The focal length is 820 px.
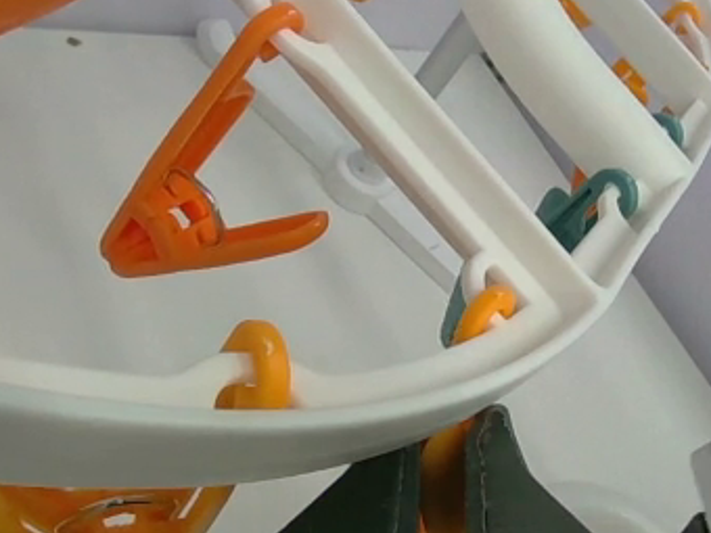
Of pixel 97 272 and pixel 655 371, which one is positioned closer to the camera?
pixel 97 272

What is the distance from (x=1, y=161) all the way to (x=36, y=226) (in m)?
0.055

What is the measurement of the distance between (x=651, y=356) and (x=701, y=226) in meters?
0.151

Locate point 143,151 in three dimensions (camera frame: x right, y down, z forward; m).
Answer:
(-0.156, -0.084, 0.633)

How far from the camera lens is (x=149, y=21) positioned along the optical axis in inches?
27.95

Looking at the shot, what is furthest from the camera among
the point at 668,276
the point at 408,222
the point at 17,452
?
the point at 668,276

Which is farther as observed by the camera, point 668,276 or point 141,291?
point 668,276

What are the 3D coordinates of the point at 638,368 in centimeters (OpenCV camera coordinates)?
(27.6, 10.0, 76.8)

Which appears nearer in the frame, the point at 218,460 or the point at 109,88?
the point at 218,460

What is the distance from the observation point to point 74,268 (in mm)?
546

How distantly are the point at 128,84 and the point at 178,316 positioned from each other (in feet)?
0.701

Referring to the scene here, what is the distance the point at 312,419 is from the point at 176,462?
0.016 meters

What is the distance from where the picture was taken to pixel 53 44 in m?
0.656

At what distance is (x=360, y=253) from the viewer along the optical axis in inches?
26.67

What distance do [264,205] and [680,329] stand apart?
483 millimetres

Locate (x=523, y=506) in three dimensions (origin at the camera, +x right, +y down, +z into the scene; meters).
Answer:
(0.020, 0.028, 0.093)

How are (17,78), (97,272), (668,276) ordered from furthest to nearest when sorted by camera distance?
(668,276)
(17,78)
(97,272)

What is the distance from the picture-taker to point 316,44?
14.4cm

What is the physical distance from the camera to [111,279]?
21.82 inches

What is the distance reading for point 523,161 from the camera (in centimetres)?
88.5

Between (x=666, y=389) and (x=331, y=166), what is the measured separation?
38.8cm

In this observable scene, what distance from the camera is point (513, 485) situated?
0.099 m

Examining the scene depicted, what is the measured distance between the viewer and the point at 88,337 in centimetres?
52.1
